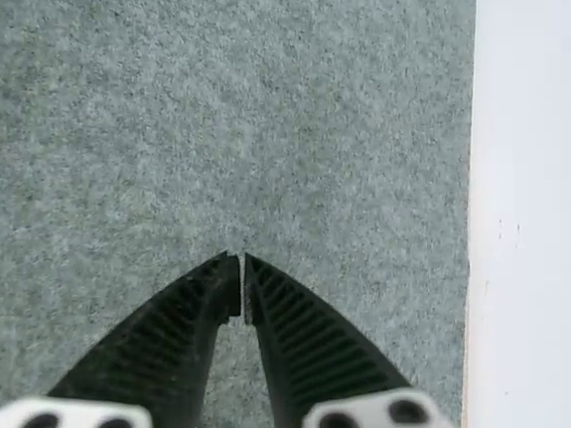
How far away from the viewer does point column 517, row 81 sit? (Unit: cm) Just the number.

37.4

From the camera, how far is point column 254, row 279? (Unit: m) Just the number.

0.123

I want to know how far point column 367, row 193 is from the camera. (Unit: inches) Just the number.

12.6

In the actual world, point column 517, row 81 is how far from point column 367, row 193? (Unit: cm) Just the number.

16.8

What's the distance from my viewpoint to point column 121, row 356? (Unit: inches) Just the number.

3.6

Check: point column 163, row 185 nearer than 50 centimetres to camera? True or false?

true

